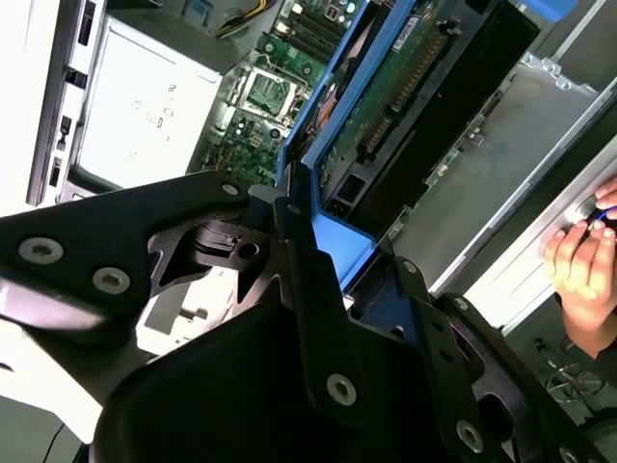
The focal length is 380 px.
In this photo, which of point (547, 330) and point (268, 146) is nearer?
point (268, 146)

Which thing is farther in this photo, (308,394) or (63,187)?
(63,187)

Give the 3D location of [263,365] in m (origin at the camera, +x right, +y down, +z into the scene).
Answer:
(-0.008, 0.025, 0.071)

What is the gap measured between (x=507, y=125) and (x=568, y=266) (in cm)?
23.5

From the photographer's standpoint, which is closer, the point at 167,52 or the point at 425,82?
the point at 425,82

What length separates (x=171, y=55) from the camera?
0.822 feet

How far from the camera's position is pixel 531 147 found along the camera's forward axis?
32.0 cm

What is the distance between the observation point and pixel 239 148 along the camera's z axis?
0.426 metres

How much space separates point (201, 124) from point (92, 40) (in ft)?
0.272

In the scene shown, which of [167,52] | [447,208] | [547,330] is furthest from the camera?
[547,330]

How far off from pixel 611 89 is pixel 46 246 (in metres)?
0.327

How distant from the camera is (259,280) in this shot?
0.344ft

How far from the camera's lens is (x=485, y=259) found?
1.039ft

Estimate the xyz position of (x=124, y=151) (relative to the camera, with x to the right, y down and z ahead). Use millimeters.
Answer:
(-137, -58, 285)

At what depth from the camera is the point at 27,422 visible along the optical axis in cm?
133.7

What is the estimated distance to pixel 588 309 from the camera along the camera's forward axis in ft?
1.679

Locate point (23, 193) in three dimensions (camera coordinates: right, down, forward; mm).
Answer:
(-218, -28, 289)

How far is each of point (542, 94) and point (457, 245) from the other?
0.155m

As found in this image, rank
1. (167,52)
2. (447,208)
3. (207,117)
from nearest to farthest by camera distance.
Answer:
(167,52), (207,117), (447,208)

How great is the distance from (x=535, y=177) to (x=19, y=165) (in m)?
0.384

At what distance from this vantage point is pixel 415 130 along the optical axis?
0.122 metres

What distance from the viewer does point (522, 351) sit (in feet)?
5.596

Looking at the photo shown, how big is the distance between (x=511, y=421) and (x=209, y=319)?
1.728ft
